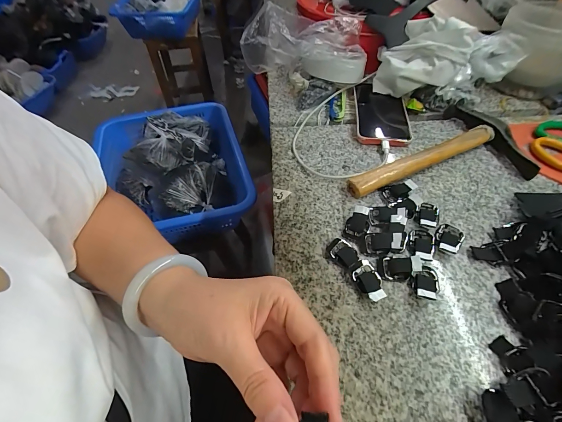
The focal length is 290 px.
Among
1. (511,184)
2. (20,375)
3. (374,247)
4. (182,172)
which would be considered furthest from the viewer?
(182,172)

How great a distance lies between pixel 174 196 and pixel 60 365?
1.571ft

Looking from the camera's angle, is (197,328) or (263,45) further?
(263,45)

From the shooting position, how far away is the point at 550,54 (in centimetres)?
40.0

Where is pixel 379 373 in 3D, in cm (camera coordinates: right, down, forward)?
(7.9, 12.9, 23.1)

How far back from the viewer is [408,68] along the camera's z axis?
41.6 cm

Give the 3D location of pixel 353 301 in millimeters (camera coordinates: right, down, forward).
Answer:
(67, 83, 268)

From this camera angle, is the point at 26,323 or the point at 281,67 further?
the point at 281,67

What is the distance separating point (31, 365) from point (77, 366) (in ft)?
0.089

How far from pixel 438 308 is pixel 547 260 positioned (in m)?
0.110

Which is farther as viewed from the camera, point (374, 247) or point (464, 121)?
point (464, 121)

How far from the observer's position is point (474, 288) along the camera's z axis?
27.2 centimetres

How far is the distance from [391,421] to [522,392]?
0.314 feet

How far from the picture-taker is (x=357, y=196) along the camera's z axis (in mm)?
338

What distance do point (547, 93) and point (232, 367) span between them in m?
0.587

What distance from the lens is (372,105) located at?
490 mm

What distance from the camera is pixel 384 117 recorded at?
482mm

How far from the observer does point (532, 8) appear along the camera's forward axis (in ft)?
1.436

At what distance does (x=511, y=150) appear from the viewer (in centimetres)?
36.6

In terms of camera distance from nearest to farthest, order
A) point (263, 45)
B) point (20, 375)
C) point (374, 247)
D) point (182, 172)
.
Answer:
point (20, 375) < point (374, 247) < point (263, 45) < point (182, 172)

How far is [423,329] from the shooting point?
251 millimetres

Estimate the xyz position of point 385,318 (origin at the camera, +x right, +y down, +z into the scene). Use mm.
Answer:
(93, 95, 258)

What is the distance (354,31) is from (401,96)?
0.122 metres
